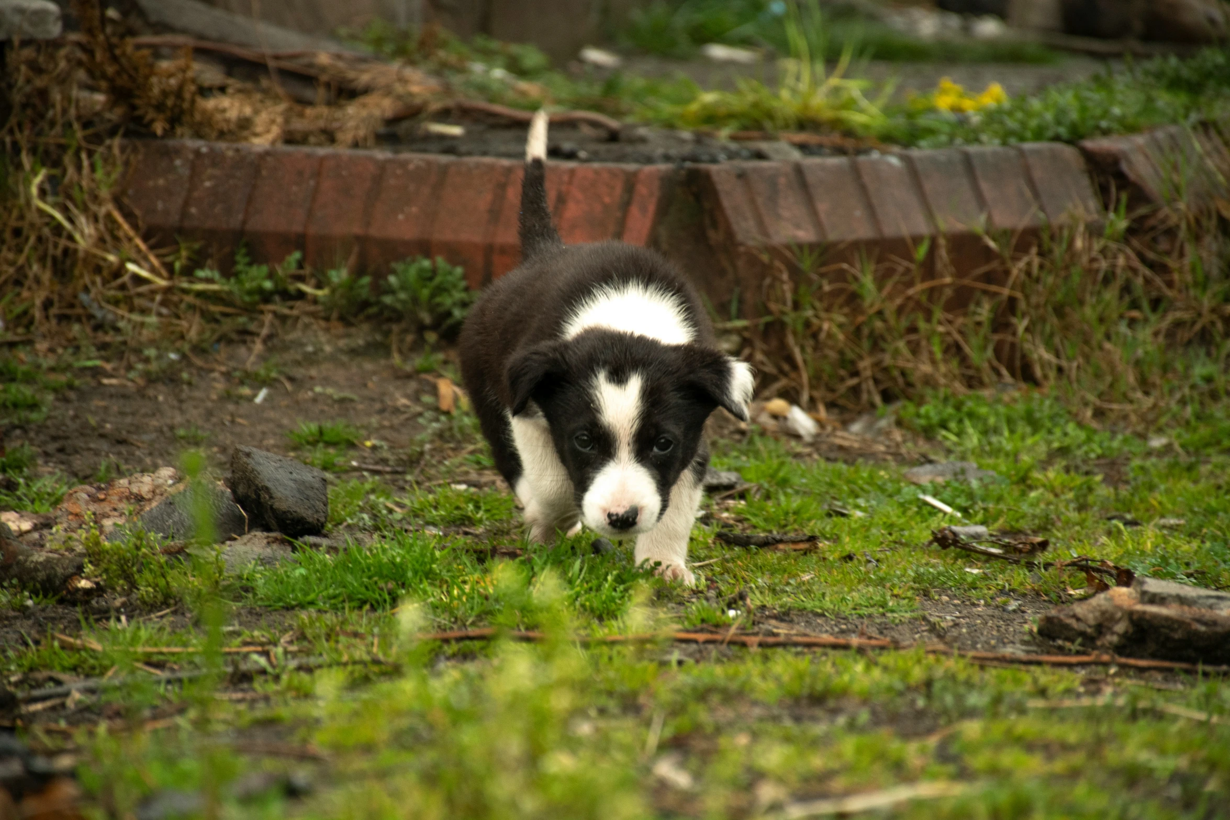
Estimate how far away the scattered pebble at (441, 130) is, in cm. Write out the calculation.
Opposite edges: (422, 127), (465, 132)
Real size ≈ 22.2 cm
Size in the image = √((465 − 422)² + (132 − 127)²) = 43 px
Focal length ≈ 1170 px
Depth = focal length × real size / size in the image = 1170 × 22.2 / 43 = 604.0 cm
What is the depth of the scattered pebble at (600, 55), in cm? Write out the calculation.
Opposite edges: (579, 51), (621, 63)
Real size ≈ 37.2 cm
Size in the image = √((621 − 579)² + (63 − 51)²) = 44 px
Depth = focal length × real size / size in the image = 1170 × 37.2 / 44 = 989.2 cm
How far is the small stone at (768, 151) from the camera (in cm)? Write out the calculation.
Opposite edges: (741, 142), (803, 156)
Real size ≈ 30.4 cm
Size in the image = √((803 − 741)² + (156 − 142)²) = 64 px
Depth = focal length × real size / size in the image = 1170 × 30.4 / 64 = 555.8 cm
